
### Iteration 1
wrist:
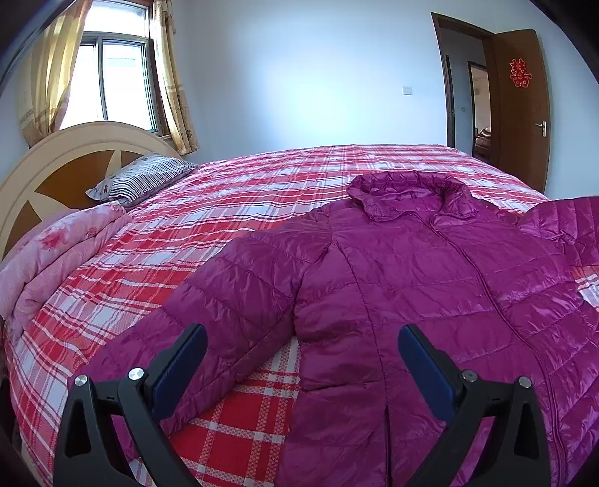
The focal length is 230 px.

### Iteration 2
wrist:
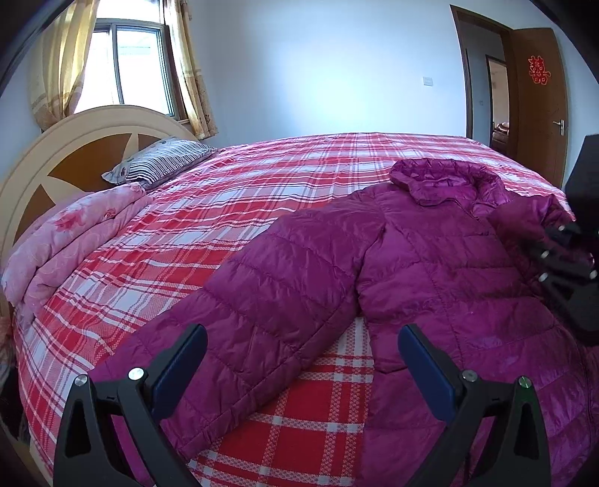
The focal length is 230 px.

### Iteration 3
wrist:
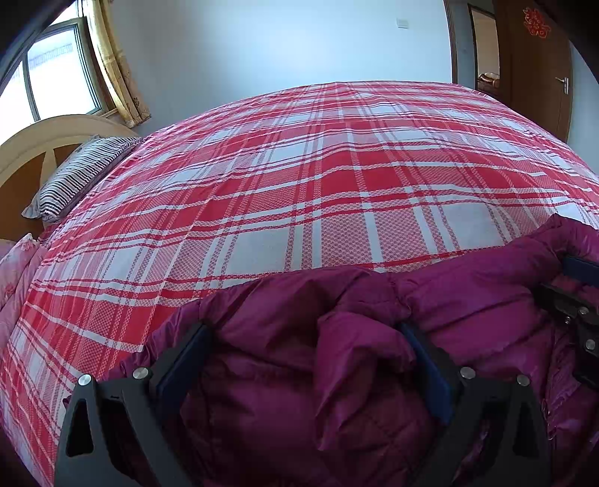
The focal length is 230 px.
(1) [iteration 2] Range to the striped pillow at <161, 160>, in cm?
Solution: 86.7
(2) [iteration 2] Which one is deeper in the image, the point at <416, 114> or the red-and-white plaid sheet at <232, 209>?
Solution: point at <416, 114>
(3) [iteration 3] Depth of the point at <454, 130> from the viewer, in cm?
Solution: 25.3
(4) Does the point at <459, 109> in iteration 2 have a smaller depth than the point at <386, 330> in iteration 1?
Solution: Nope
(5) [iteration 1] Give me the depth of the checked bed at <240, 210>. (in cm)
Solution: 50.2
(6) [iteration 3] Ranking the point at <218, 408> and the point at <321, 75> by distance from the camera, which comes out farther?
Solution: point at <321, 75>
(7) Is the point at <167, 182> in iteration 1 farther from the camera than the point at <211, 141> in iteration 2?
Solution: Nope
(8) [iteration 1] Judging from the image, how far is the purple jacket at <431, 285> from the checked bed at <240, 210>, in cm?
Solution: 42.3
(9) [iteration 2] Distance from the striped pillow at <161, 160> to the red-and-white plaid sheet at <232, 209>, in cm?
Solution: 76.1
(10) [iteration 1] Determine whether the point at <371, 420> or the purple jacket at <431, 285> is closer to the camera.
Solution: point at <371, 420>
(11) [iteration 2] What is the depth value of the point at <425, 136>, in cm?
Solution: 102.4
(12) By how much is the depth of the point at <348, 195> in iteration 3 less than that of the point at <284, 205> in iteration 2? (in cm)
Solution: 24.7
